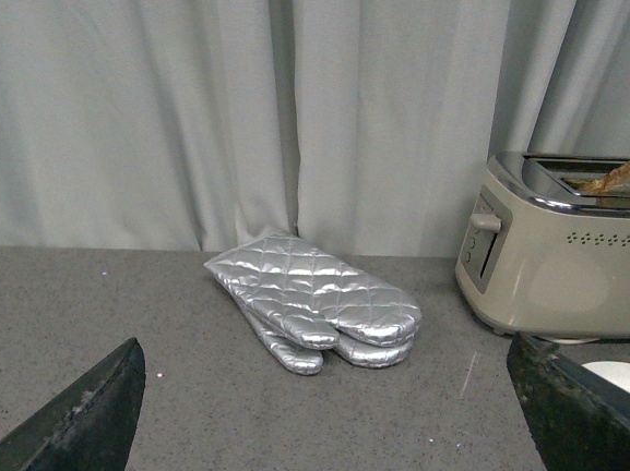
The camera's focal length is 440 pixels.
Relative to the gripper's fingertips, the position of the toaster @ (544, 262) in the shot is higher.
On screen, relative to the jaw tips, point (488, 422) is lower.
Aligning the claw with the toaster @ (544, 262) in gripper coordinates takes 0.271 metres to the right and 0.157 metres down.
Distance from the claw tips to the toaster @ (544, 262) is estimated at 0.449 metres.
